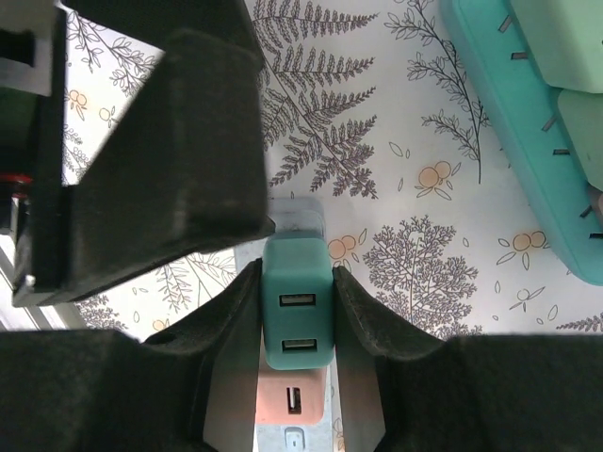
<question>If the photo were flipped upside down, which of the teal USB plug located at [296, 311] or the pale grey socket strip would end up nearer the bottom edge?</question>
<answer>The pale grey socket strip.</answer>
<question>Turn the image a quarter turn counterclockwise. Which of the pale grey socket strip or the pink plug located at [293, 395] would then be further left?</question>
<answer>The pale grey socket strip.</answer>
